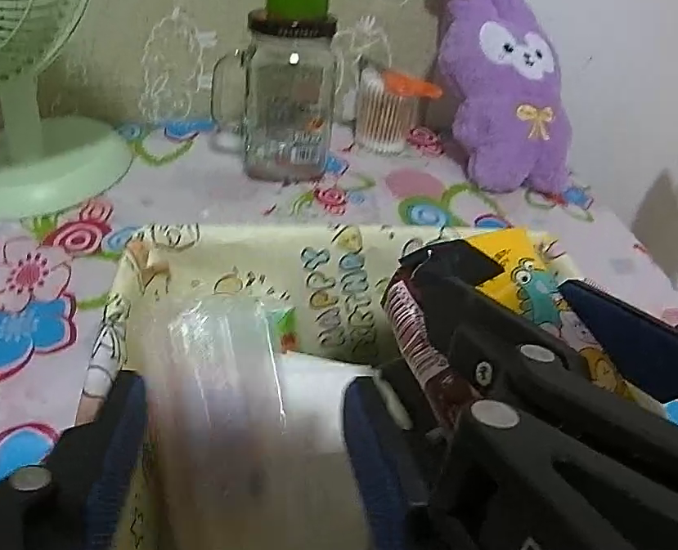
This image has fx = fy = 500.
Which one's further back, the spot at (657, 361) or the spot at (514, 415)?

The spot at (657, 361).

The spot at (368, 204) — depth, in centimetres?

Approx. 41.1 cm.

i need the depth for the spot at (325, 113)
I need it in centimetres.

Approx. 39.7 cm.

